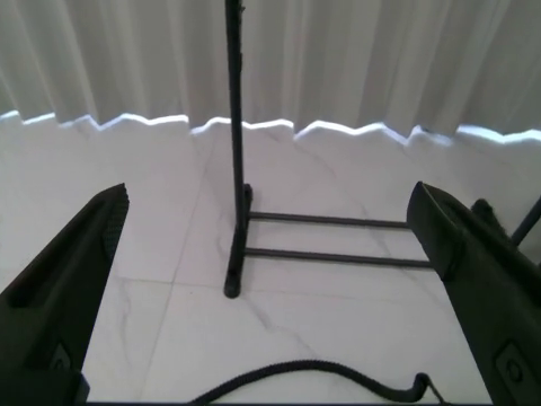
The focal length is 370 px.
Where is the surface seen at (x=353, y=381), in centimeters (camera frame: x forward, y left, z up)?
(75.0, -16.7, -36.5)

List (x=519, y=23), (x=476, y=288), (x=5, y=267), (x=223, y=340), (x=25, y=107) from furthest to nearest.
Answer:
(x=25, y=107) > (x=519, y=23) > (x=5, y=267) > (x=223, y=340) > (x=476, y=288)

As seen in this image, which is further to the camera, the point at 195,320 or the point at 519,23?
the point at 519,23

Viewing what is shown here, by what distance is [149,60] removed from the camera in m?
1.356

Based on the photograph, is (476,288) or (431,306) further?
(431,306)

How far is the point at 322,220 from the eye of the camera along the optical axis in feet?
3.580

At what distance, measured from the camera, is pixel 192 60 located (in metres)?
1.319

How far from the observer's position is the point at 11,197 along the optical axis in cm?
110.9

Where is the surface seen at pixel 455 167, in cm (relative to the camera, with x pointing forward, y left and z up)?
(135.1, -65.8, 12.6)

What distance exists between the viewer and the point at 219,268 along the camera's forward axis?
946mm

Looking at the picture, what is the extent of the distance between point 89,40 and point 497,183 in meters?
1.534

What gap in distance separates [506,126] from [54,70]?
176.3cm

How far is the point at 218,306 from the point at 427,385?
1.547 feet

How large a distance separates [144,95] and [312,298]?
106.1 cm

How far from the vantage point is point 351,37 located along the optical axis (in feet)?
4.195

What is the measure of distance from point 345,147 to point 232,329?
0.866 meters

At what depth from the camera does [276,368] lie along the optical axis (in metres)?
0.759

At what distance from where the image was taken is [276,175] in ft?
4.155

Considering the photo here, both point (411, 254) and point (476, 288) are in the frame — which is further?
point (411, 254)

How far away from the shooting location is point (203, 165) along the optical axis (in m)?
1.287

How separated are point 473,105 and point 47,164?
1.603m

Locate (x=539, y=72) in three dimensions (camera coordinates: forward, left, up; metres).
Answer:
(1.325, -0.921, 0.448)

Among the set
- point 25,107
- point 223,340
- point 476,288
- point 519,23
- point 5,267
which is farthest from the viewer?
point 25,107
